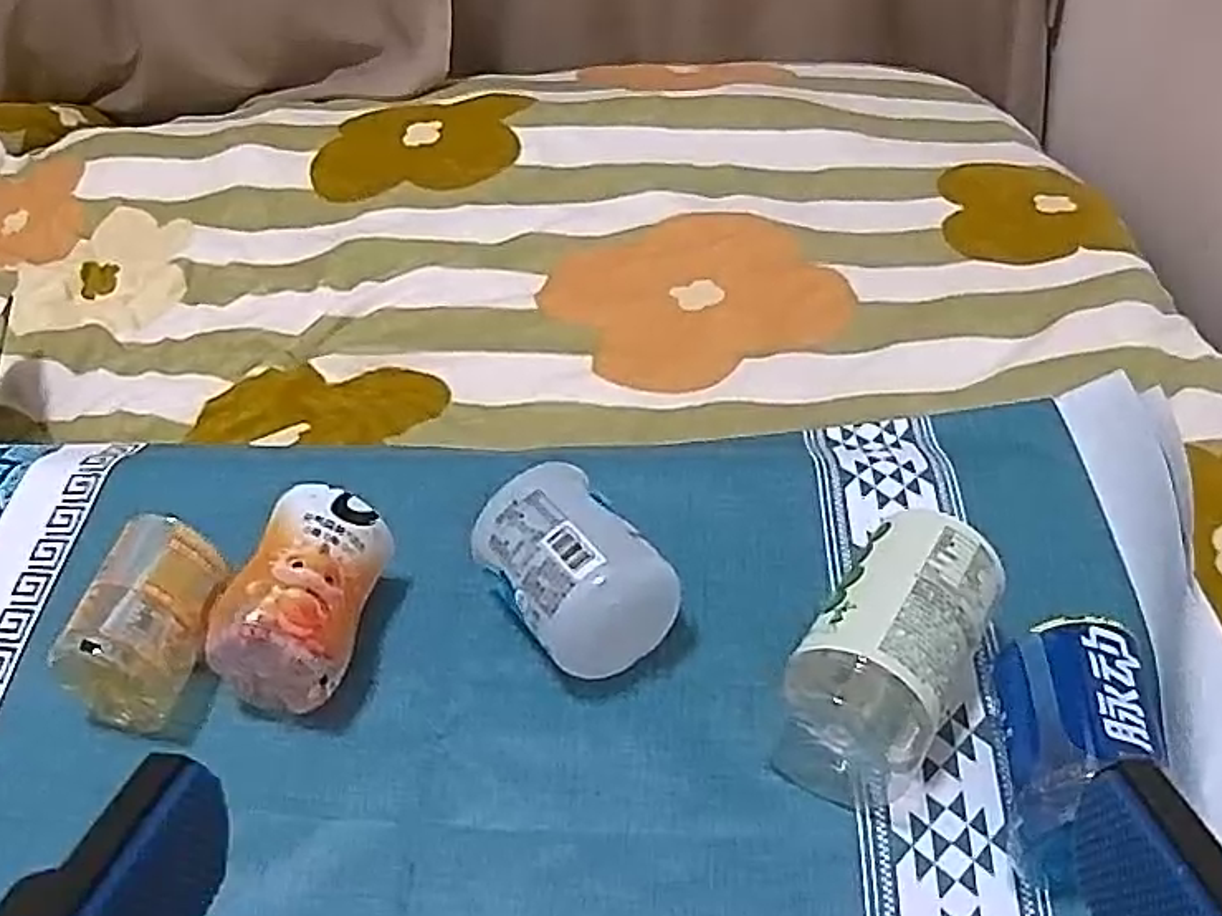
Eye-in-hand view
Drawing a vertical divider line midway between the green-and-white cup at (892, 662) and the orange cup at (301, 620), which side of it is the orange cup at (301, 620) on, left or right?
left

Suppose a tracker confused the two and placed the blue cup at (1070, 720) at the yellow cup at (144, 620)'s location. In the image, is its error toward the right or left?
left

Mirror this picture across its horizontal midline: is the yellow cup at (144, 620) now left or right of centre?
left

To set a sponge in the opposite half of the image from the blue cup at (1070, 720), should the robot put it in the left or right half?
left

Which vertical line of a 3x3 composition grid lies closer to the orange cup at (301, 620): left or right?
left

